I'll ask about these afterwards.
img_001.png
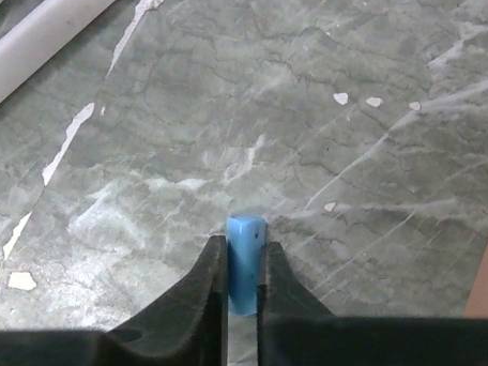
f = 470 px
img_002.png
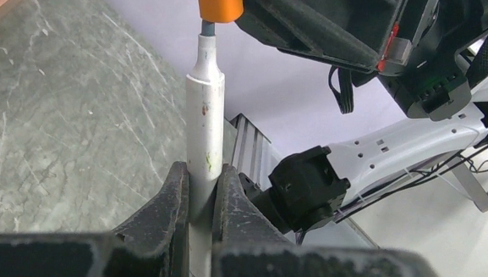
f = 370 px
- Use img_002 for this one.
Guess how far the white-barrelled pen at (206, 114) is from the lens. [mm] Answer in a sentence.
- Along the camera's viewing axis, the white-barrelled pen at (206, 114) is 114 millimetres out.
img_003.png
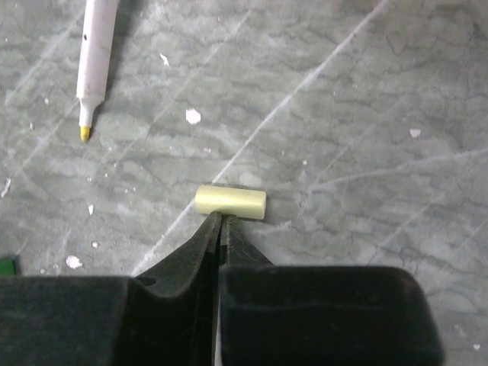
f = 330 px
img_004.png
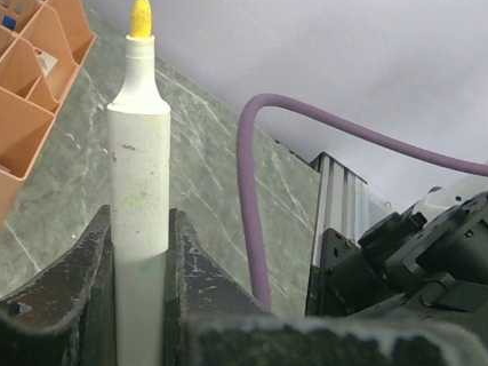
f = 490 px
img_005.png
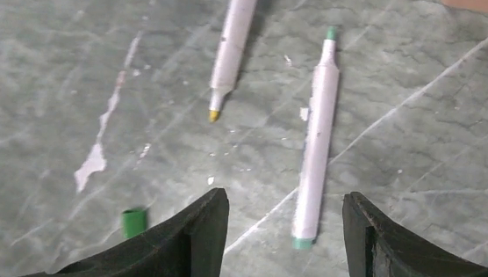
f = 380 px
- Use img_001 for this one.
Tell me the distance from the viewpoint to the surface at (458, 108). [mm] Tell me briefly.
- The surface at (458, 108) is at a depth of 148 millimetres.
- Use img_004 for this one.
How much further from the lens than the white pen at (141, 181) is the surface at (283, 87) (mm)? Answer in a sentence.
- The range offset of the surface at (283, 87) beyond the white pen at (141, 181) is 697 millimetres.
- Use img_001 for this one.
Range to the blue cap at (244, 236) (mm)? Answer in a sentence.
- The range from the camera to the blue cap at (244, 236) is 140 millimetres.
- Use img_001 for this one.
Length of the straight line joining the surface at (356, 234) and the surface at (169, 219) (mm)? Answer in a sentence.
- Taking depth into account, the surface at (356, 234) and the surface at (169, 219) are 62 millimetres apart.
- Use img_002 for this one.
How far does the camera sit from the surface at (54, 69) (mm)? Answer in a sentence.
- The surface at (54, 69) lies at roughly 406 millimetres from the camera.
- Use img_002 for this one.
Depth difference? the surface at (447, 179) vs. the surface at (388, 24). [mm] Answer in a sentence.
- Along the optical axis, the surface at (447, 179) is offset behind the surface at (388, 24) by 663 millimetres.
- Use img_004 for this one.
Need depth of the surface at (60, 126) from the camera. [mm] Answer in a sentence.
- The surface at (60, 126) lies at roughly 510 millimetres from the camera.
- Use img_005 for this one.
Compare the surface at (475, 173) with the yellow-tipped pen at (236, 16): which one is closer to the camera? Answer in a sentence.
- Depth-wise, of the surface at (475, 173) and the yellow-tipped pen at (236, 16), the nearer is the surface at (475, 173).
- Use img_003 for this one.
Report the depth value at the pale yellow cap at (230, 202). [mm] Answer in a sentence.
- The pale yellow cap at (230, 202) appears at a camera distance of 145 millimetres.
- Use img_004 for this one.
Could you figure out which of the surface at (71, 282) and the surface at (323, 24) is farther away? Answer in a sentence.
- Of the surface at (71, 282) and the surface at (323, 24), the one sitting further away is the surface at (323, 24).
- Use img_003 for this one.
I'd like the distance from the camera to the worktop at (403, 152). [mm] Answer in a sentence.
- From the lens, the worktop at (403, 152) is about 143 millimetres away.
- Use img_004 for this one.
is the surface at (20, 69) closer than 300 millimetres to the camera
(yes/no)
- no
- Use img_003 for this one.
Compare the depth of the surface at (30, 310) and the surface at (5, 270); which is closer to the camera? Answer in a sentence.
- Of the surface at (30, 310) and the surface at (5, 270), the shallower in depth is the surface at (30, 310).
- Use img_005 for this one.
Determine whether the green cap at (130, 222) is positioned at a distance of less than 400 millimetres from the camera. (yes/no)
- yes
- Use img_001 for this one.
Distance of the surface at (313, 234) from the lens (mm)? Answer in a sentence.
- The camera is separated from the surface at (313, 234) by 152 millimetres.
